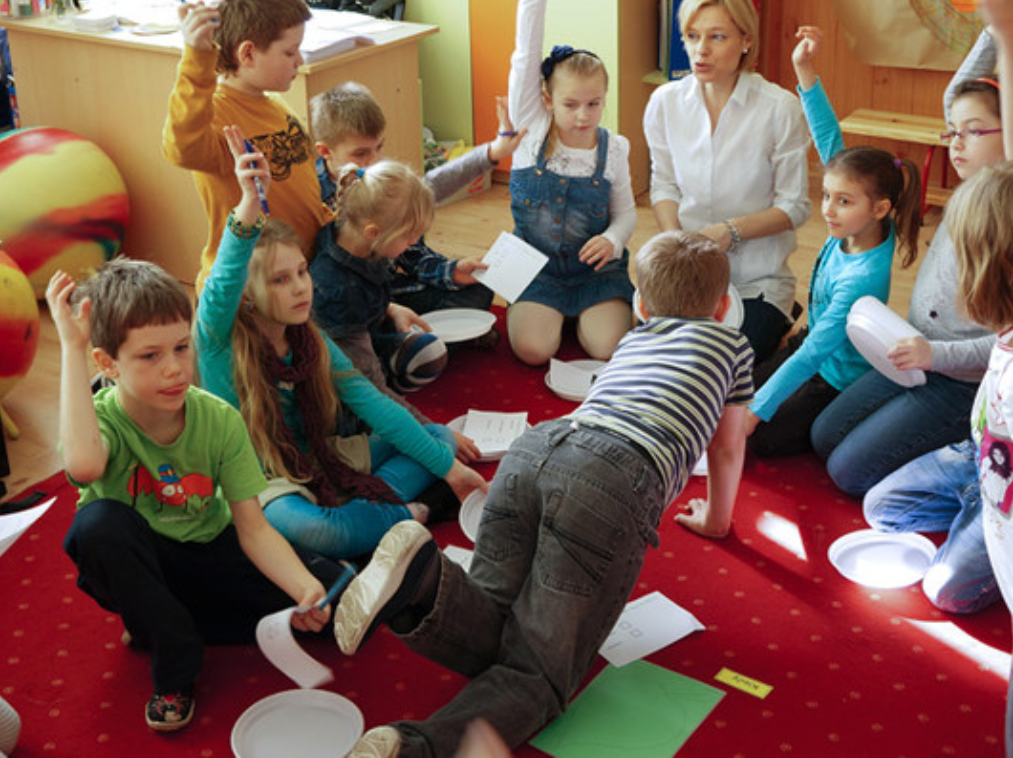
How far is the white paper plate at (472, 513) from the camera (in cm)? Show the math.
Opposite edges: (479, 489), (468, 539)
Physical span: about 10.5 cm
Span in the image = sqrt((479 - 468)^2 + (539 - 489)^2) = 51 px
Focal length: about 1250 px
Depth = focal length * physical span / span in the image = 1250 * 10.5 / 51 = 257.4 cm
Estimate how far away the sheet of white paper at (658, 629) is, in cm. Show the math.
Opposite edges: (599, 653), (687, 610)
Physical span: about 17.6 cm
Span in the image = sqrt((687 - 599)^2 + (653 - 610)^2) = 98 px
Depth = focal length * physical span / span in the image = 1250 * 17.6 / 98 = 224.5 cm
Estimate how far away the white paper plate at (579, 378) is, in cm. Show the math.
Opposite edges: (546, 371), (602, 371)
Physical span: about 14.1 cm
Span in the image = 602 - 546 = 56 px
Depth = focal length * physical span / span in the image = 1250 * 14.1 / 56 = 314.7 cm
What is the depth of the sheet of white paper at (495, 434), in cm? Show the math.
Opposite edges: (462, 425), (529, 425)
Physical span: about 15.8 cm
Span in the image = 529 - 462 = 67 px
Depth = focal length * physical span / span in the image = 1250 * 15.8 / 67 = 294.8 cm
